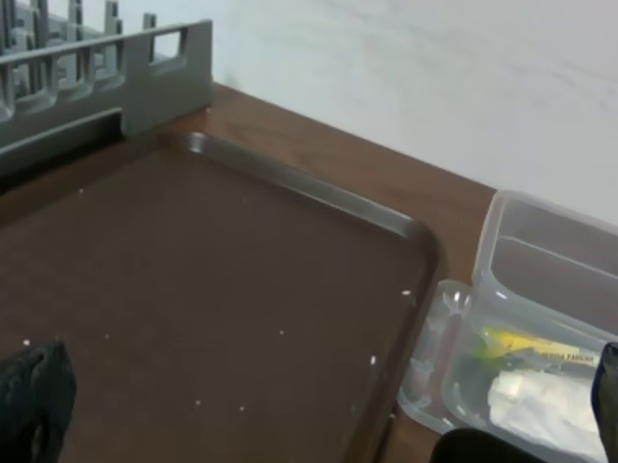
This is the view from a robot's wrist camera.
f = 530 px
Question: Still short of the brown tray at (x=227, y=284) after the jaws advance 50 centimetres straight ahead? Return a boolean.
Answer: False

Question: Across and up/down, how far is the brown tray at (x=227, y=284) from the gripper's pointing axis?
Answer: Left: 70 millimetres, down: 137 millimetres.

